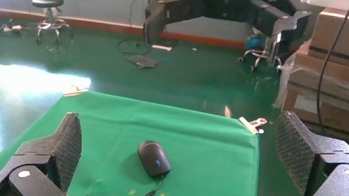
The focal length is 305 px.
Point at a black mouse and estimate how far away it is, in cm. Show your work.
Location: (153, 158)
Edges: (145, 141), (163, 177)
Size in the image = √((163 − 145)² + (177 − 141)²) = 40 px
Actual size ≈ 9.1 cm
Distance from the camera = focal length × actual size / size in the image = 305 × 9.1 / 40 = 69.4 cm
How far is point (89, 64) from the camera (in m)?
2.855
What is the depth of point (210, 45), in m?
3.375
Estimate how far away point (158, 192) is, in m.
0.643
